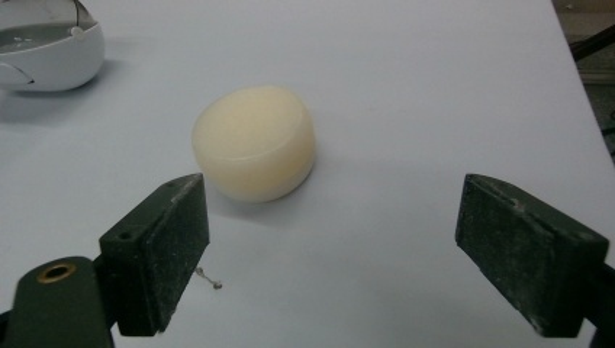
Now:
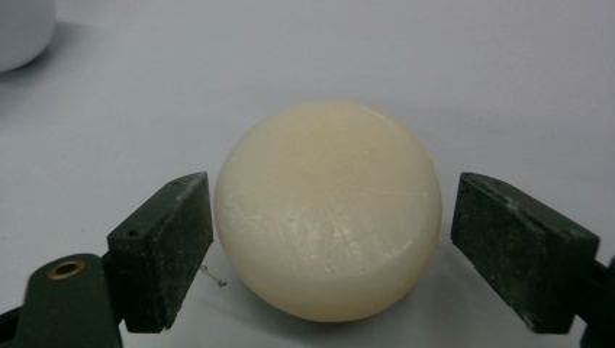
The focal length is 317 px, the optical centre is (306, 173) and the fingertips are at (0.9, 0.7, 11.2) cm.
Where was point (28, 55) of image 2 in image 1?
[80, 81]
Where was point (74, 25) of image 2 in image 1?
[115, 61]
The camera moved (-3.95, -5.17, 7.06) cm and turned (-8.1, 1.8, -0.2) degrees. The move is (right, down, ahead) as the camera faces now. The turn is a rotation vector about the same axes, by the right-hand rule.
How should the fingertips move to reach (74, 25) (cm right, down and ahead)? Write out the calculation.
Same point in image 1: (115, 61)
Lens distortion: small
Without the rotation = (115, 61) rotated by (8.1, -1.8, 0.2) degrees = (89, 4)
Disparity in y = 4 - 25 = -21 px
Pixels from centre = 4 - 173 = -169 px
Depth = (focal length × move down - pixels from centre × move ahead) / disparity = (317 × (-5.17) - (-169) × 7.06) / (-21) = (-1638.89 - (-1193.14)) / (-21) = -445.75 / (-21) = 21.2 cm
Right of the camera ≈ -15.8 cm
Down from the camera ≈ -10.1 cm
Offset = (right, down, depth) - fingertips = (-15.8, -10.1, 21.2) - (0.9, 0.7, 11.2) = (-16.7, -10.8, 10.0) cm
If I closed now, would that point be between the fingertips? no
